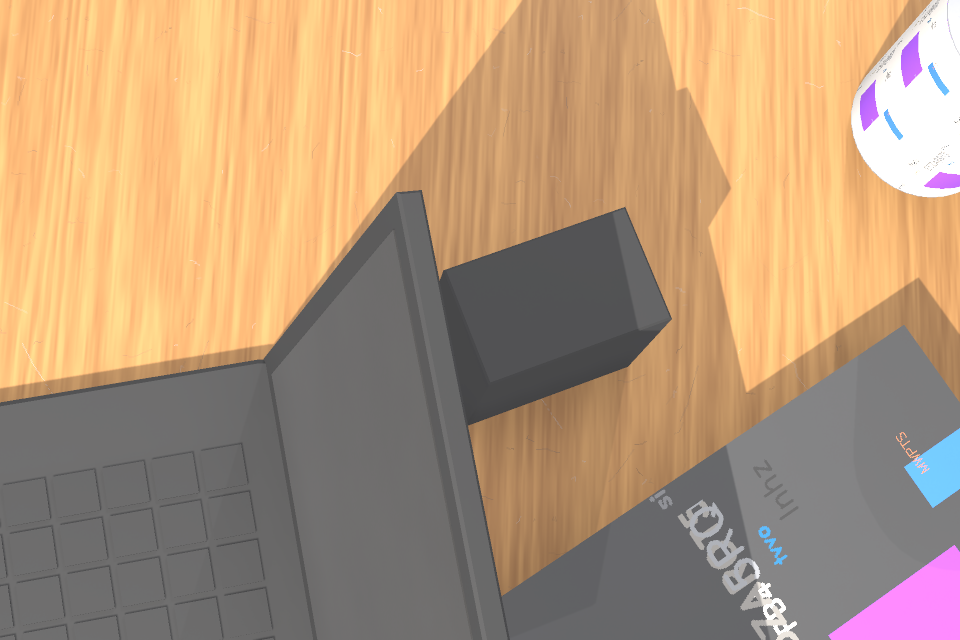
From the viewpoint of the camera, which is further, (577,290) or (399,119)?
(399,119)

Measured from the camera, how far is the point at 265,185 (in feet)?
2.392

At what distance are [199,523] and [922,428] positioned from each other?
28.8cm

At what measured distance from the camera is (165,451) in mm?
687

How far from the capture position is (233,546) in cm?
68.0

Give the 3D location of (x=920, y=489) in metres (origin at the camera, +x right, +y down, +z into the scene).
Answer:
(0.174, 0.067, 0.696)

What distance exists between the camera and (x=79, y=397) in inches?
27.09

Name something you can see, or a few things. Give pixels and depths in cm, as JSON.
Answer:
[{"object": "box", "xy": [550, 313], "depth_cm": 64.1}]

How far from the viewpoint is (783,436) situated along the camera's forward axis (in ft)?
2.281

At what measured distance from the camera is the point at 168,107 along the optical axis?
732 millimetres

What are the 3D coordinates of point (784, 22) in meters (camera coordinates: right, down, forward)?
(0.134, -0.130, 0.773)

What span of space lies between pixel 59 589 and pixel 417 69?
260 mm

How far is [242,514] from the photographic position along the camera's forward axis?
0.683 m

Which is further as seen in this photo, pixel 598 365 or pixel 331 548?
pixel 598 365

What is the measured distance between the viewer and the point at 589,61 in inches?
29.85

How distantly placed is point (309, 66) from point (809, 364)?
24.5 centimetres

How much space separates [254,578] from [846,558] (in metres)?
0.230

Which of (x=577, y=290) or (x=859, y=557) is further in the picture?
(x=859, y=557)
